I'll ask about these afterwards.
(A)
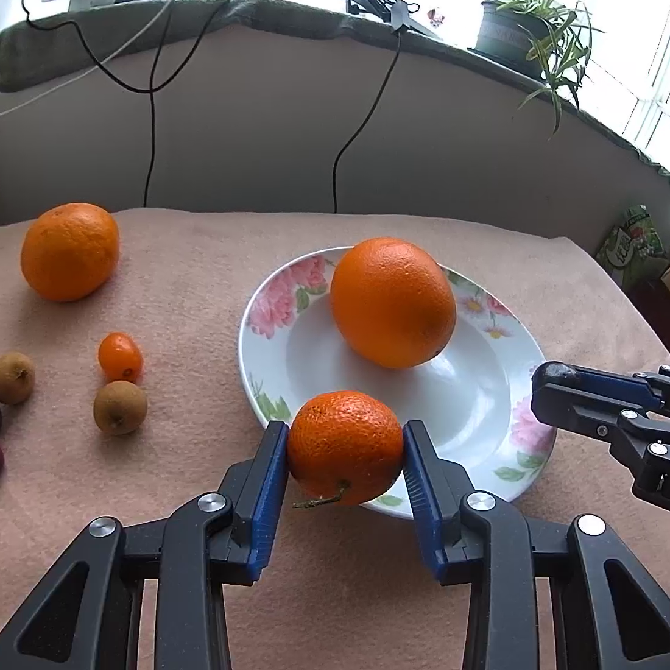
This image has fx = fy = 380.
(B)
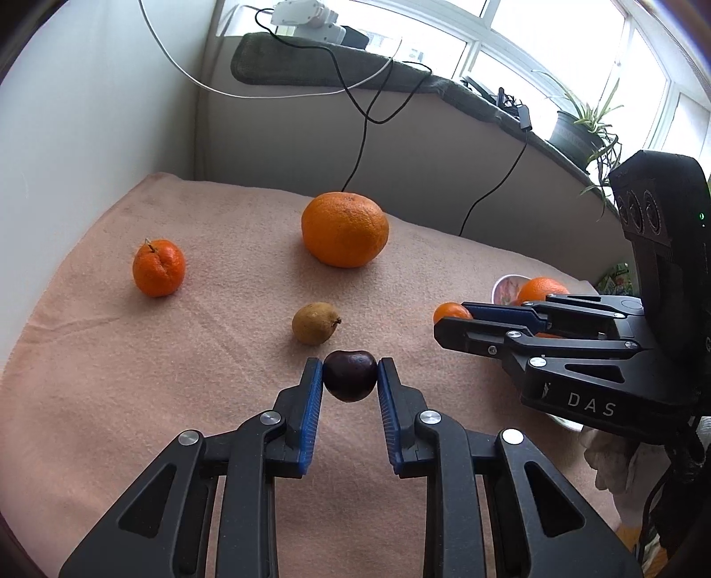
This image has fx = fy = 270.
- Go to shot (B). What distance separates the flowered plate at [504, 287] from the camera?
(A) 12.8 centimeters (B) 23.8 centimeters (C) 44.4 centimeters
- (B) 23.8 centimeters
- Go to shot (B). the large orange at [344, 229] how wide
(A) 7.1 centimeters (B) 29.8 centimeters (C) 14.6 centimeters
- (A) 7.1 centimeters
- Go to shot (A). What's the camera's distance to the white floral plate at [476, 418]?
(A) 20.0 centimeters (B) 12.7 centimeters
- (A) 20.0 centimeters
